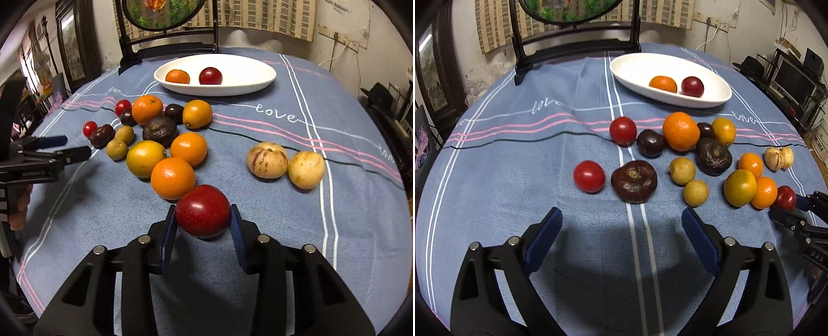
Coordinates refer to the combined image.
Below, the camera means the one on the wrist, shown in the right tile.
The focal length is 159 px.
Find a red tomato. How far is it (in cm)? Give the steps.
Position in the image: (589, 176)
Opposite edges: (589, 160), (589, 193)
Span in pixels = 193 − 160 = 33 px
True span ≈ 3.0 cm
Depth = focal length × true span / span in pixels = 159 × 3.0 / 33 = 14.5 cm
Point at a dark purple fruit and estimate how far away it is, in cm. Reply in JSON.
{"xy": [634, 180], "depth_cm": 13.6}
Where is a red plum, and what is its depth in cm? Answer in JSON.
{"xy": [692, 86], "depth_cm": 22.1}
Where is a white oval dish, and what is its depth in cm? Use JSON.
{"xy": [634, 75], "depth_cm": 29.6}
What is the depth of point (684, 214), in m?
0.106
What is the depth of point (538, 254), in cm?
6.9
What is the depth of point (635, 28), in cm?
32.3
